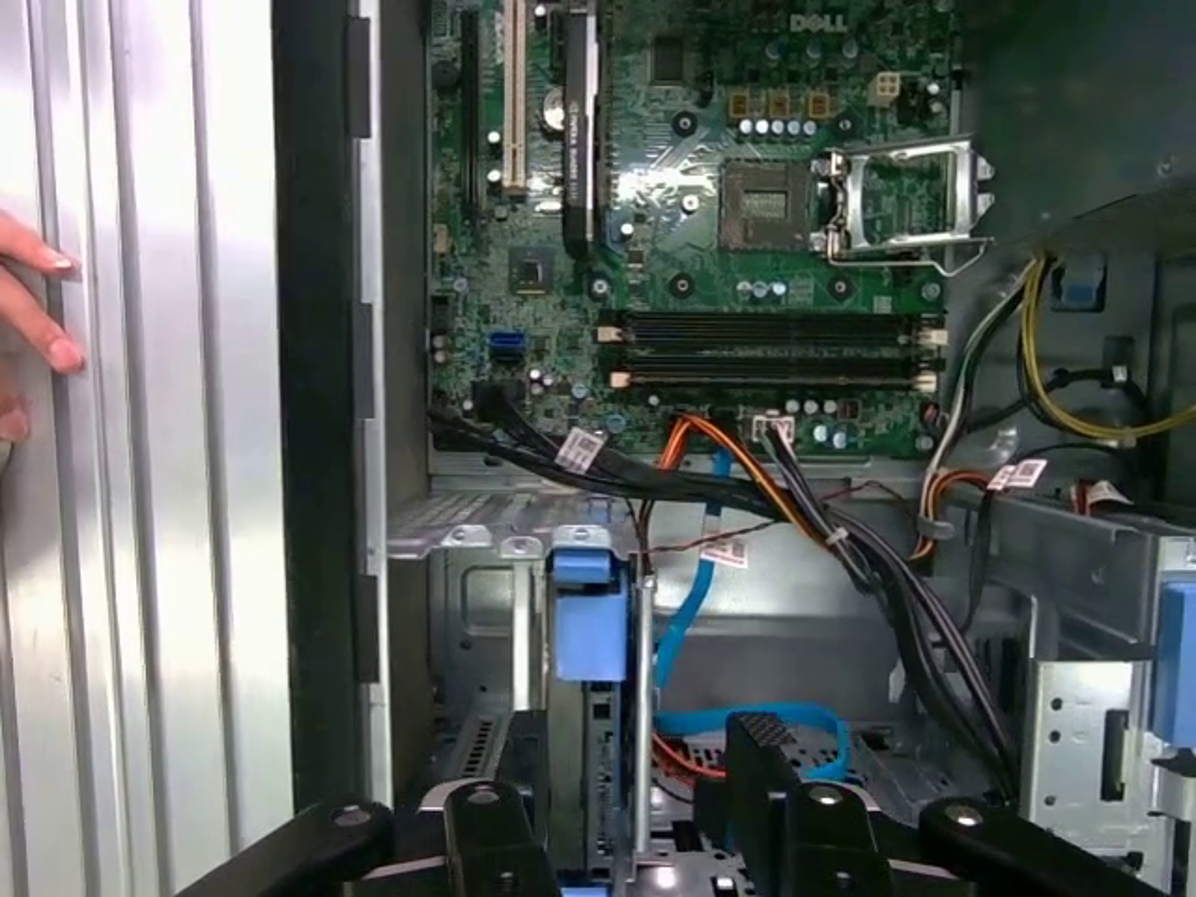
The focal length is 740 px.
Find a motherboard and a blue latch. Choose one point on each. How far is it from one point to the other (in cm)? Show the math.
Motherboard: at (641, 176), depth ≈ 35.1 cm
Blue latch: at (1172, 720), depth ≈ 21.2 cm
Gap in the image plane ≈ 25.5 cm
Depth gap = 35.1 - 21.2 = 13.9 cm
Total distance = √(gap in the image plane² + depth gap²) = √(25.5² + 13.9²) = 29.0 cm
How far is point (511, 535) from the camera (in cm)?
22.8
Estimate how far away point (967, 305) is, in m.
0.362
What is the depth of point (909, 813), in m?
0.308
